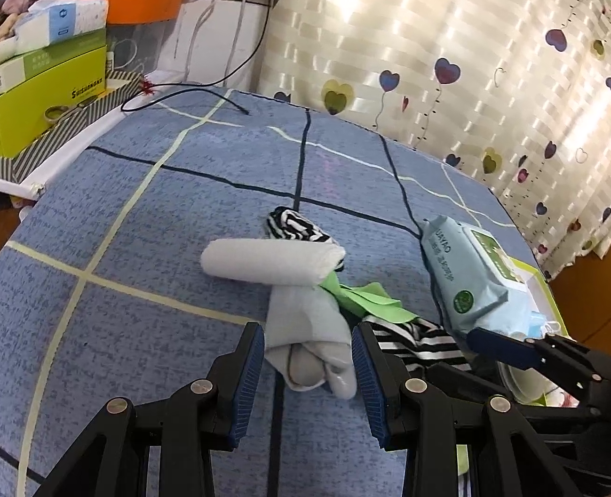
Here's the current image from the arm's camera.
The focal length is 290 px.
<question>hey which is further back, point (116, 52) or the small striped sock @ (296, 227)</question>
<answer>point (116, 52)</answer>
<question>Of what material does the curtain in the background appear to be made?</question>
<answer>Thin, lightweight fabric</answer>
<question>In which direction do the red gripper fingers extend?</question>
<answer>The gripper fingers are dark blue rather than red, and they extend upward from the bottom of the view.</answer>
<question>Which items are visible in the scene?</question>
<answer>The scene contains a table with a blue covering, white, green and striped fabric items, a light blue package, boxes, a cable, a curtain and a black and blue gripper.</answer>
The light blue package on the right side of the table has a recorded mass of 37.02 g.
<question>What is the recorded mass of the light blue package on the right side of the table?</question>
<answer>37.02 g</answer>
<question>How far does the camera sit from point (394, 493) (centimeters)? Digits only.</question>
<answer>14.2</answer>
